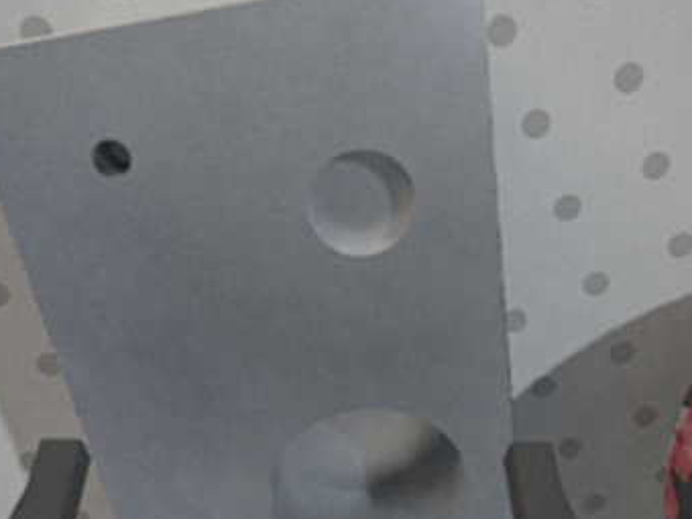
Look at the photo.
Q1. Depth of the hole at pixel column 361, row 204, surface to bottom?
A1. approximately 0.006 meters

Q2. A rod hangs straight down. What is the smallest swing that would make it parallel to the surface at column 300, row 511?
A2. approximately 0°

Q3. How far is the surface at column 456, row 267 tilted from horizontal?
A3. approximately 0°

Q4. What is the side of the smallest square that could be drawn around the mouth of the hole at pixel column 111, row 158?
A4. approximately 0.008 meters

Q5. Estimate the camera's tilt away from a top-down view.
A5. approximately 20°

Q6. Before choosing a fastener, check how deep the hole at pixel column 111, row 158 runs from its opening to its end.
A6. approximately 0.015 meters

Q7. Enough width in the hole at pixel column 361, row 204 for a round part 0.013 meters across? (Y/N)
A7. Y

